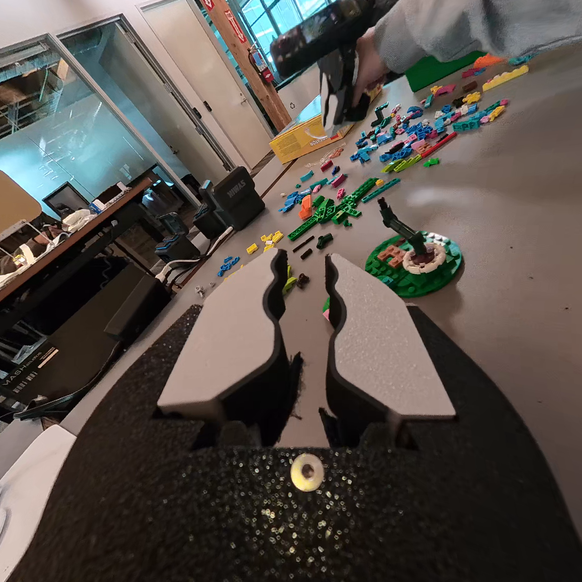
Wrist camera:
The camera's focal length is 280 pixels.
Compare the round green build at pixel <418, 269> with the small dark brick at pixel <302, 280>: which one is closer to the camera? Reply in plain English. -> I'd say the round green build.
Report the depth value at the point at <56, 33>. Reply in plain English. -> I'd estimate 2.998 m.
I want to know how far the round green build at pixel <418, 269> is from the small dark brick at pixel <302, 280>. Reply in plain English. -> Close to 0.122 m.
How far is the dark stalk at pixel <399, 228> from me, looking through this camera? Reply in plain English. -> Approximately 0.185 m.
